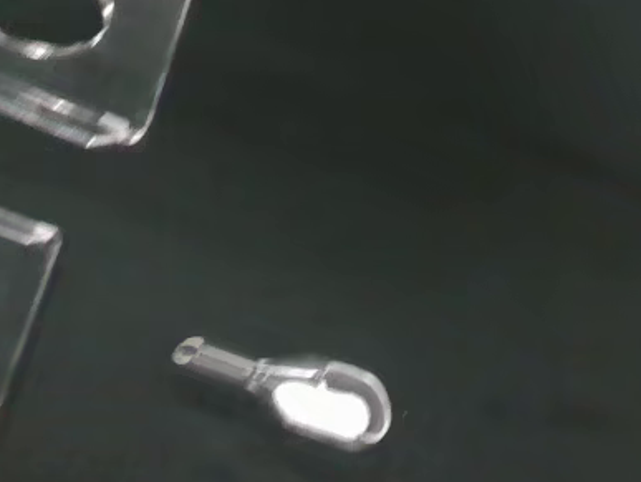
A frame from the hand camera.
point (544, 439) z-depth = 0.539 meters
viewer distance to point (403, 406) = 0.508 meters
depth of point (216, 242) = 0.507 meters
